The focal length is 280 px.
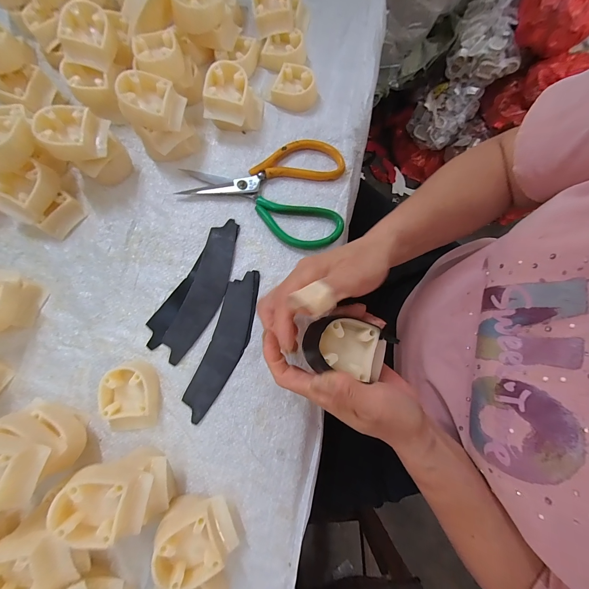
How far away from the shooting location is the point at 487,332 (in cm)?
21.9

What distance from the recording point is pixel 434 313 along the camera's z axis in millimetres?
278

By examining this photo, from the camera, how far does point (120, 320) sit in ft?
0.95

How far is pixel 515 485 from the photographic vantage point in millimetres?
182

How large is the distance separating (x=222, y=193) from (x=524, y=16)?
110.1 cm

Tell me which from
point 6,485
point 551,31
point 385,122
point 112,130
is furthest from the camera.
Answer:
point 385,122

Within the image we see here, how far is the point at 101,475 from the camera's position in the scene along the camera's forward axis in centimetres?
21.1

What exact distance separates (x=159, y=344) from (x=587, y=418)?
33.4 cm

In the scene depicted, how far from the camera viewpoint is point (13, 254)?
29.9 cm

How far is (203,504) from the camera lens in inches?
9.28

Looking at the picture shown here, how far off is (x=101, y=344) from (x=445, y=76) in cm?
123.5

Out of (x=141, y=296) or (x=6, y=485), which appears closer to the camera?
(x=6, y=485)

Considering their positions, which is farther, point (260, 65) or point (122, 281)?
point (260, 65)

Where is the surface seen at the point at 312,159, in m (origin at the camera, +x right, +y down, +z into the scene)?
(0.022, -0.163, 0.333)

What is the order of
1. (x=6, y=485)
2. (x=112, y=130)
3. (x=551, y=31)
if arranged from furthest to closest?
1. (x=551, y=31)
2. (x=112, y=130)
3. (x=6, y=485)

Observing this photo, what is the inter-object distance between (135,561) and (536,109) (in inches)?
21.04

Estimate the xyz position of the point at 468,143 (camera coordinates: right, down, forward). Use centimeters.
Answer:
(61.7, -53.4, 98.2)

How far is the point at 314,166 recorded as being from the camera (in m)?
0.33

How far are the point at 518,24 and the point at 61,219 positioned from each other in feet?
4.11

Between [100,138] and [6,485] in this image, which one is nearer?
[6,485]

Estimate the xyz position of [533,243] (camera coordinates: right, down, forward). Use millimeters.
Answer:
(175, -37, 202)

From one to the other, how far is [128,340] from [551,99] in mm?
445

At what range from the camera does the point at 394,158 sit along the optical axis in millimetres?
1141
